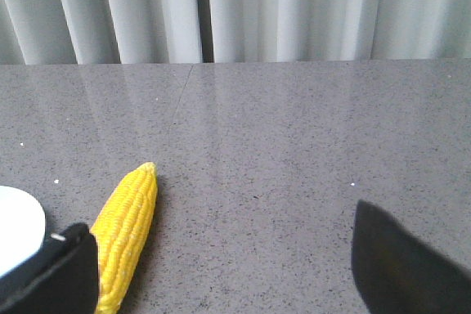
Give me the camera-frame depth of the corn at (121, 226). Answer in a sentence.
Its depth is about 34.1 centimeters.

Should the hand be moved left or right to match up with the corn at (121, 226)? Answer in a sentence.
That's left.

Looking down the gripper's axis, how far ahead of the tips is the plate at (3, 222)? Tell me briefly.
Approximately 25.6 centimeters.

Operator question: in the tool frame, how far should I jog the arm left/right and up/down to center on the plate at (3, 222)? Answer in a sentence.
It's 22.4 centimeters left and 15.3 centimeters down in the gripper's frame.

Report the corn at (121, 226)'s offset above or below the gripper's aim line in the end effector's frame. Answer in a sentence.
For the arm to point straight at the corn at (121, 226), its up/down shift in the tool frame is 11.8 centimeters down.

